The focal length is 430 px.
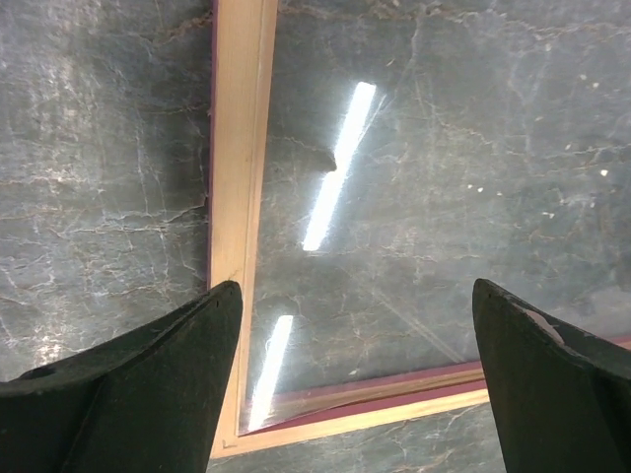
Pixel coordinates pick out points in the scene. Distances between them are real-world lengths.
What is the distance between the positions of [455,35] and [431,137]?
0.04m

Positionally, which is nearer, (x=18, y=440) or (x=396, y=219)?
(x=18, y=440)

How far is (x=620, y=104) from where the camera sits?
211mm

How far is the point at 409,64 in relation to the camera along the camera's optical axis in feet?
0.56

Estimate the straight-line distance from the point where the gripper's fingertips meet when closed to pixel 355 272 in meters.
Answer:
0.07

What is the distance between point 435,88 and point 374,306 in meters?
0.12

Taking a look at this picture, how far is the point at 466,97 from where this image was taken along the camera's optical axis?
185mm

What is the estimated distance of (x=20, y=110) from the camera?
0.15 m

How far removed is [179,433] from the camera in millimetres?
101

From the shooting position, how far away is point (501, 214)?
0.23 m

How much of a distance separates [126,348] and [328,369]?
17.4 centimetres

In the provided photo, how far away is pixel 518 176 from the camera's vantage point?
217mm

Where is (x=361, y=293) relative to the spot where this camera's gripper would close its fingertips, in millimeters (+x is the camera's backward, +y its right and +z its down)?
(-80, 11, 11)

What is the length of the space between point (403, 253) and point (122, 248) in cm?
13.1

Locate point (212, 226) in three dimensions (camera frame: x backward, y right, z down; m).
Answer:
(-0.175, -0.040, -0.004)

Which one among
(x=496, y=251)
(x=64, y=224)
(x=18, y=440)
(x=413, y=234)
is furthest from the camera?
(x=496, y=251)

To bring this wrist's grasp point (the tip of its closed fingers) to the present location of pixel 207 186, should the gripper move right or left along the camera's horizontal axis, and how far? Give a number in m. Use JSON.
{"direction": "left", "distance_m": 0.057}

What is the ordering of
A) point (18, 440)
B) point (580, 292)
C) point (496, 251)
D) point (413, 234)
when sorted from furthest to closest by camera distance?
point (580, 292), point (496, 251), point (413, 234), point (18, 440)

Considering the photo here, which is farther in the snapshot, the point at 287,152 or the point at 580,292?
the point at 580,292

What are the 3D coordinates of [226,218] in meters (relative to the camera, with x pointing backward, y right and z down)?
(-0.177, -0.035, -0.007)

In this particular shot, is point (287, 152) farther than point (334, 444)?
No

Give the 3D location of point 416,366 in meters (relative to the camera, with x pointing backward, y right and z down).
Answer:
(-0.275, 0.067, 0.085)

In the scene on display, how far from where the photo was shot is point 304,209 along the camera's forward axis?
0.631 feet

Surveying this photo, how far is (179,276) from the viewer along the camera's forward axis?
7.60 inches

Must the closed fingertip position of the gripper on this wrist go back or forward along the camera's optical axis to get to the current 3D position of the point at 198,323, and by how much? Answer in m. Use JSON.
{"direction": "back", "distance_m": 0.036}

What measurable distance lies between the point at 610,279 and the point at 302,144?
0.852ft

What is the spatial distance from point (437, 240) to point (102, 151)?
0.16 meters
